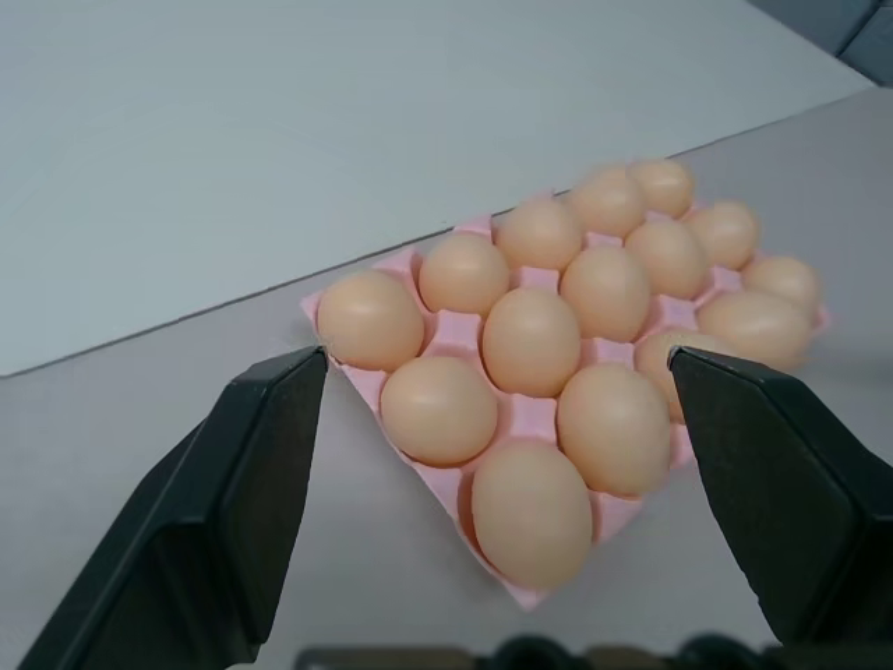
Q1. Is the egg at (370, 324)'s width under 0.02 meters?
A1. no

Q2. What's the distance from my viewpoint to the egg at (370, 324)? Give it in m. Leave out the unit.
A2. 0.214

